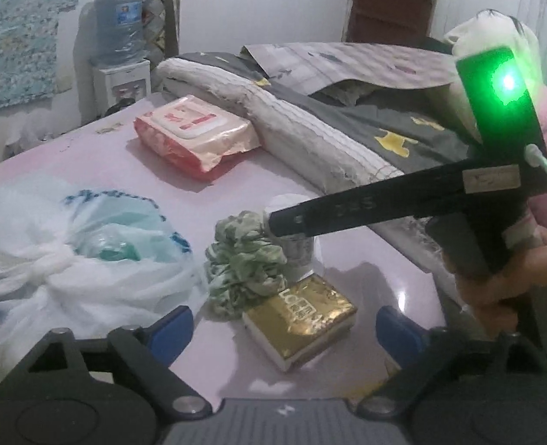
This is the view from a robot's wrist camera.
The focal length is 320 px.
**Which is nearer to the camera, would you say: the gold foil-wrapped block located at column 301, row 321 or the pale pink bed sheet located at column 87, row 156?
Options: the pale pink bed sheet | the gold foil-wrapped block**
the gold foil-wrapped block

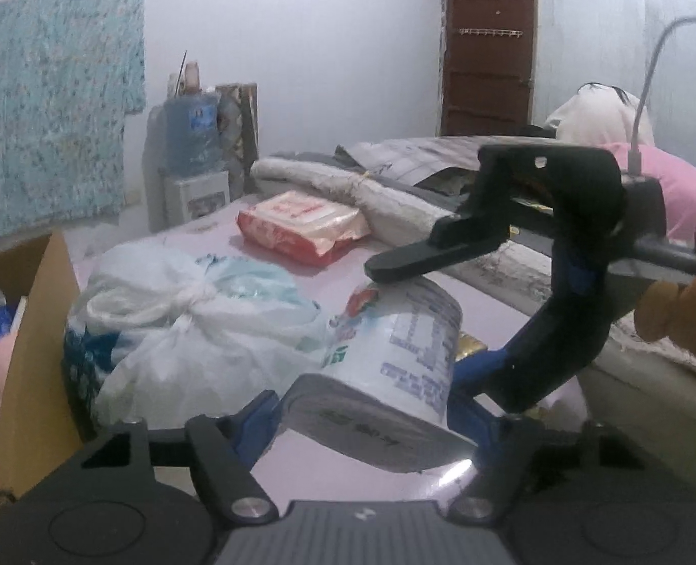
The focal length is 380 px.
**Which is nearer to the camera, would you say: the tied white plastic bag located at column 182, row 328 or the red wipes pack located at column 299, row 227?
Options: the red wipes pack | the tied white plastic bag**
the tied white plastic bag

